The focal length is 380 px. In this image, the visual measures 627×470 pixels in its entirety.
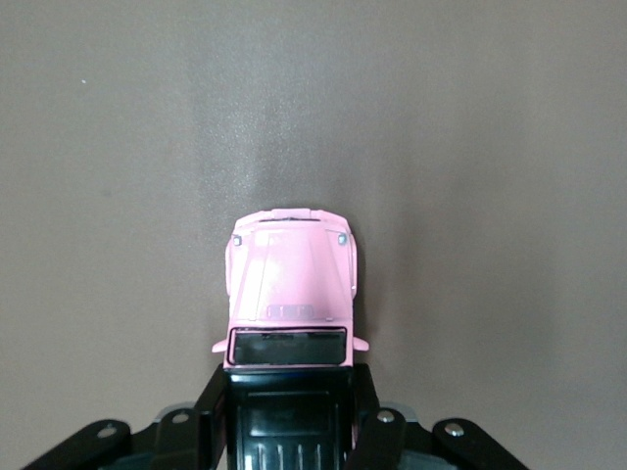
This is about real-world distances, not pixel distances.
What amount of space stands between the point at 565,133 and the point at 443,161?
0.170ft

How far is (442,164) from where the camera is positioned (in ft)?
0.527

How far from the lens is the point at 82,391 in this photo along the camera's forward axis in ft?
0.584

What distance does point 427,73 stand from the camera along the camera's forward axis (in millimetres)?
157

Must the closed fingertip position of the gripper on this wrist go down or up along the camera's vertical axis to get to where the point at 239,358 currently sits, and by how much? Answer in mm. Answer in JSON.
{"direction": "up", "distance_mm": 22}

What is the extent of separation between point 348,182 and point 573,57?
0.105m

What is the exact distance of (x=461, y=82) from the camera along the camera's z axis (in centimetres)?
15.7

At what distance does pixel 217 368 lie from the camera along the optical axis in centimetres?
15.4

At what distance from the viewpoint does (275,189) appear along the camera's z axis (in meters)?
0.165

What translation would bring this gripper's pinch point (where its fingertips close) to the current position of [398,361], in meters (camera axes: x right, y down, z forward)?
(0.047, -0.007, 0.006)

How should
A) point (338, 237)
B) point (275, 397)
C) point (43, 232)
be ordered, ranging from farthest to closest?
1. point (43, 232)
2. point (338, 237)
3. point (275, 397)

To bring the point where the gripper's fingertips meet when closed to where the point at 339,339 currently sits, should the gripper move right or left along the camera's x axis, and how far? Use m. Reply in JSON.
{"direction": "right", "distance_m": 0.018}

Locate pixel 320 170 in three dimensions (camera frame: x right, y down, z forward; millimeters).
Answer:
(2, -29, 163)

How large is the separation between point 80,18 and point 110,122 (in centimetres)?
4.5

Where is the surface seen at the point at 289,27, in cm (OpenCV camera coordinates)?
(-1.1, -8.8, 15.8)

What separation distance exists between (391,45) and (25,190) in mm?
173

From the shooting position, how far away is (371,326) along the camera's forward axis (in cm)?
16.9

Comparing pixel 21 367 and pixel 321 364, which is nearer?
pixel 321 364

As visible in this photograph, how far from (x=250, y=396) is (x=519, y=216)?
13.0 centimetres

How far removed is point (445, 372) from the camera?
6.69 inches

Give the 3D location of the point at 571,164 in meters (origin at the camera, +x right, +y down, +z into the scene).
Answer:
(0.107, -0.032, 0.158)

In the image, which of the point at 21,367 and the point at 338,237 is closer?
the point at 338,237

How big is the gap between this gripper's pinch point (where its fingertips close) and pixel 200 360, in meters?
0.045

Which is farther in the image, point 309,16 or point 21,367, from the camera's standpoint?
point 21,367

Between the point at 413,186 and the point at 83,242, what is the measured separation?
0.490 feet

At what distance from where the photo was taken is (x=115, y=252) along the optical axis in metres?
0.171

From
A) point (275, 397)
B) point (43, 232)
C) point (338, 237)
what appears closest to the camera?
point (275, 397)
